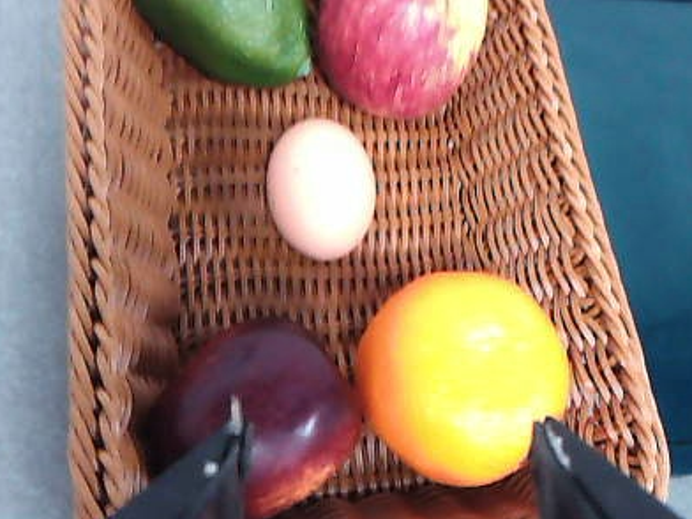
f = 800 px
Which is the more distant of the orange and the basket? basket
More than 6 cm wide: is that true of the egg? No.
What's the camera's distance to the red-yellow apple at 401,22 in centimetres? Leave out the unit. 31.4
